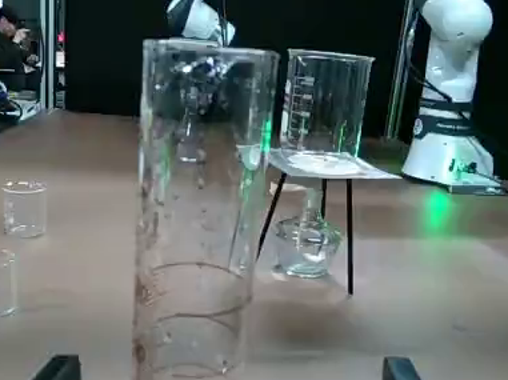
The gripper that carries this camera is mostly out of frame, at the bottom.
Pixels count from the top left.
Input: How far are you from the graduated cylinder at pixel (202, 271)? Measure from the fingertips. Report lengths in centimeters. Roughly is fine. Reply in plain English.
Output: Straight-line range from the fingertips to the graduated cylinder at pixel (202, 271): 4 cm.
